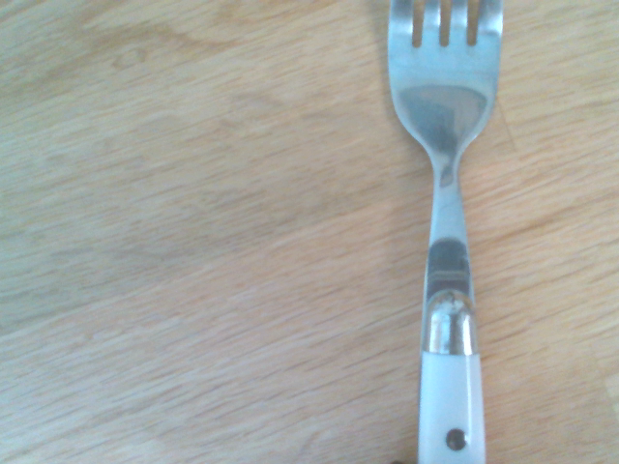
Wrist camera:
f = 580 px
The distance from the spot at pixel (232, 173) to the fork seen at (448, 243) is 6 cm.
The distance from the spot at pixel (417, 53) to the spot at pixel (383, 160) is 3 cm.
The distance from the spot at pixel (223, 15) to the spot at pixel (12, 219) is 8 cm.
The distance from the spot at pixel (95, 318) to the spot at pixel (303, 88) is 8 cm.
In camera coordinates, the spot at pixel (417, 53) has a depth of 15 cm.
The camera is separated from the fork seen at (448, 243) by 14 cm.
Seen from the camera, the spot at pixel (303, 88) lies at a depth of 15 cm.
From the viewpoint of this photo, the spot at pixel (383, 160) is 15 cm away.
